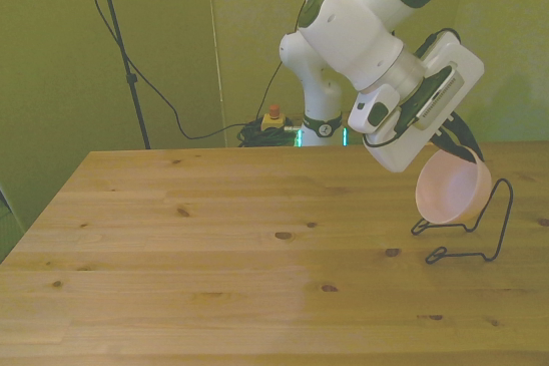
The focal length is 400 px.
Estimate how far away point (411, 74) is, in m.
0.519
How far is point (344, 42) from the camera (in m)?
0.503
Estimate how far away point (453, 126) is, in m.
0.576
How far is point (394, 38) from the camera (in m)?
0.523
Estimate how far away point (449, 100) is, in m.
0.559
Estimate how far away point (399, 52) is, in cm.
52.2
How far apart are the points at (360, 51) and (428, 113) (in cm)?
14.0
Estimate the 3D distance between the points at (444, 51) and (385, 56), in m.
0.098
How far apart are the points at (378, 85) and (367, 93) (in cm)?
2.2
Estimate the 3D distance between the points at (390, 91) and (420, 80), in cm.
4.3
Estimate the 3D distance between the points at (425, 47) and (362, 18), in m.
0.116
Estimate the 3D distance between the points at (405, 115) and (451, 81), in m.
0.079
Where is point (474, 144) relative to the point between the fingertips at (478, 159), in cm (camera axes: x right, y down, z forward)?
-1.6, -2.1, -1.8
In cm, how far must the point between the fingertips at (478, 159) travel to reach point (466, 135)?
5.1
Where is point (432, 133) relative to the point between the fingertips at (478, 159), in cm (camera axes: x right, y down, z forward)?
-8.3, -3.6, -3.0
